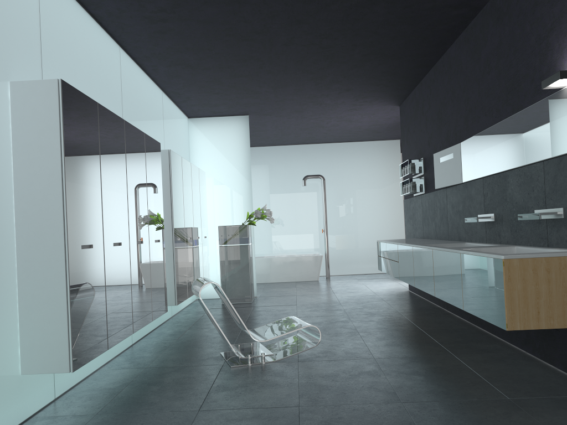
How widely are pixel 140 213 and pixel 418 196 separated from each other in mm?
5284

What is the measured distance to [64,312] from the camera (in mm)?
3678

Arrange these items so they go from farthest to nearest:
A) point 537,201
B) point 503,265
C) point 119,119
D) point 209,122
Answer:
point 209,122 > point 119,119 > point 537,201 > point 503,265

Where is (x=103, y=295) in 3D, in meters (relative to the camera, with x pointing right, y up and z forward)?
(-1.58, -0.63, 4.32)

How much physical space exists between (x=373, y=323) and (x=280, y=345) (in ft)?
5.94

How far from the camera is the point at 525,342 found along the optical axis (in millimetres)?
4972

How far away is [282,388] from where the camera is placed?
13.7 feet

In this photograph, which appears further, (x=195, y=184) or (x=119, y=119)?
(x=195, y=184)

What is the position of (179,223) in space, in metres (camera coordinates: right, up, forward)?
(-1.55, -0.01, 7.27)

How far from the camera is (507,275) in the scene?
3.64 metres

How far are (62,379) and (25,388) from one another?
0.59 m

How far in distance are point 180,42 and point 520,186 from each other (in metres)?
4.35

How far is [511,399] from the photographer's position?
3683mm

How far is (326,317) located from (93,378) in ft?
11.9

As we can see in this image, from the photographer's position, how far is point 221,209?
1016 cm

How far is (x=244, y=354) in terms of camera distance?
5.07 m

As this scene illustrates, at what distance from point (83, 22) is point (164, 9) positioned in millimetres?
843

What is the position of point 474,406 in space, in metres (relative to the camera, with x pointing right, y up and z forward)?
(1.39, -1.34, 3.58)

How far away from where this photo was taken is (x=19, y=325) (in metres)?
3.69

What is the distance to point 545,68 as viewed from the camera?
170 inches

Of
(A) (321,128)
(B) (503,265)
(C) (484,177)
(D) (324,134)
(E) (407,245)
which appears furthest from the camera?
(D) (324,134)

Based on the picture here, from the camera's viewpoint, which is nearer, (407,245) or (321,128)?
(407,245)

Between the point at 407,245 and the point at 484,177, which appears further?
the point at 407,245
